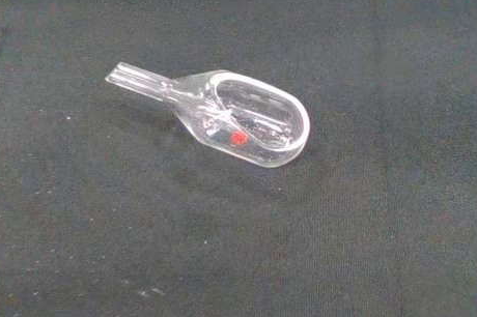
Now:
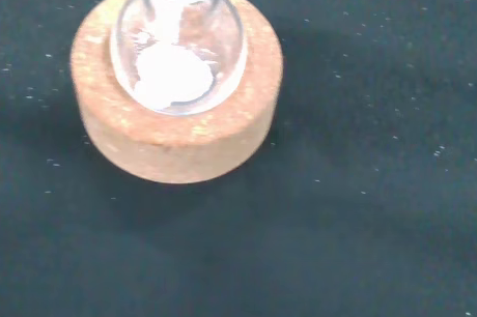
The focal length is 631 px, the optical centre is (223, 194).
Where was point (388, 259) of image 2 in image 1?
out of view
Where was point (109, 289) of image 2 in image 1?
out of view
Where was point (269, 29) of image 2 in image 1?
out of view
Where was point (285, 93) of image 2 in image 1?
out of view
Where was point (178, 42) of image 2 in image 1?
out of view
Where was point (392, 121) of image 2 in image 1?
out of view
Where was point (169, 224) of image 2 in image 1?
out of view
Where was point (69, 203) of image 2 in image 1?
out of view
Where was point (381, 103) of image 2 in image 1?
out of view
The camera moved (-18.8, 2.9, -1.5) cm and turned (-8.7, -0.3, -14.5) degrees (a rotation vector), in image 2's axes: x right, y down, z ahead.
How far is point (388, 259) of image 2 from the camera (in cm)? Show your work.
Match in image 1: out of view, so can't triangulate
Depth by eye ≈ 24.1 cm
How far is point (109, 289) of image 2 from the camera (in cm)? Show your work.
Match in image 1: out of view, so can't triangulate
Depth by eye ≈ 22.7 cm
